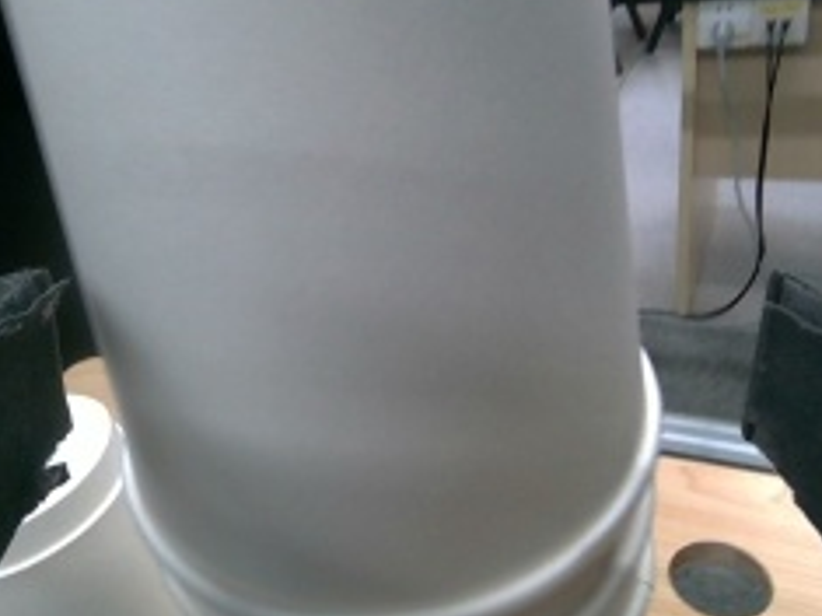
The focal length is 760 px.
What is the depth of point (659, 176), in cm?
229.2
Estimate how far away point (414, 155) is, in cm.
8.1
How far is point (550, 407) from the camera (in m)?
0.095
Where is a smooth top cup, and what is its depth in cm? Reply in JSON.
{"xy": [337, 225], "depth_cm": 8.3}
